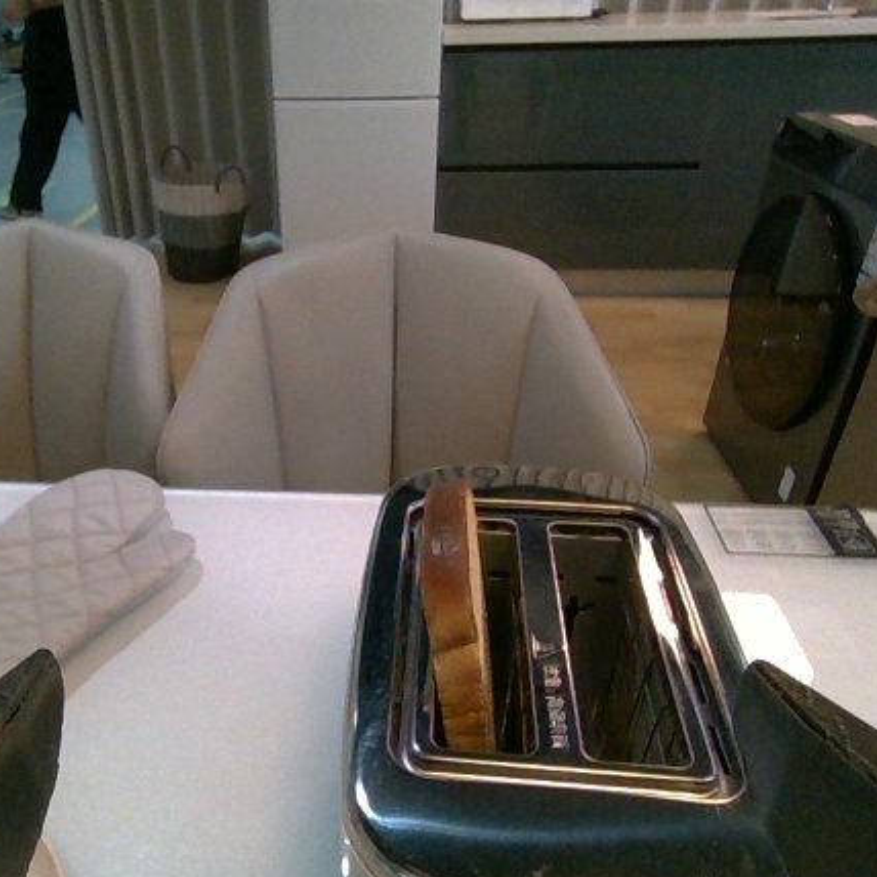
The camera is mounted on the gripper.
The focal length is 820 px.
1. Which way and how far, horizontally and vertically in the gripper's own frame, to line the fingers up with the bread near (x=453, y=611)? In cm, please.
right 3.7 centimeters, then down 11.6 centimeters
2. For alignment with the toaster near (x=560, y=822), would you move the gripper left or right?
right
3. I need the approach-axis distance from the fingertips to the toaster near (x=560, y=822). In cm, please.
around 9.7 centimeters
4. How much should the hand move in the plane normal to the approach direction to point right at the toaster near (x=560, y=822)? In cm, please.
right 6.5 centimeters, then down 14.8 centimeters
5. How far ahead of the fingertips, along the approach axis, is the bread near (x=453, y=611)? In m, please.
around 0.165 meters
